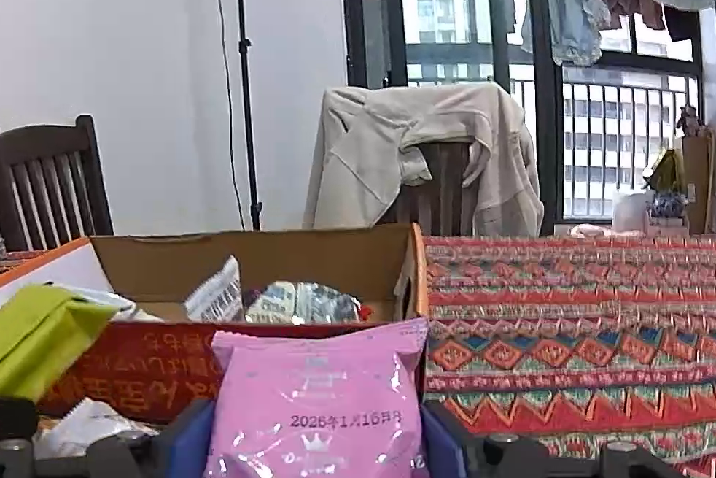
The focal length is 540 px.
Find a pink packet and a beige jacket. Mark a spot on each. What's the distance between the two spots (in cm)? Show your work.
Pink packet: pixel (318, 423), depth ≈ 12.9 cm
Beige jacket: pixel (371, 133), depth ≈ 121.8 cm
Gap in the image plane ≈ 40.1 cm
Depth gap = 121.8 - 12.9 = 108.9 cm
Straight-line distance = √(gap in the image plane² + depth gap²) = √(40.1² + 108.9²) = 116.0 cm
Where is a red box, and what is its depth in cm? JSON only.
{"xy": [148, 370], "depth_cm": 28.9}
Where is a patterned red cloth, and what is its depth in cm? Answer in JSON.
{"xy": [699, 350], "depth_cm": 33.8}
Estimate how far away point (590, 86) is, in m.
3.36
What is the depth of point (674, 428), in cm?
25.5
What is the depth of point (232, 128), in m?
1.80
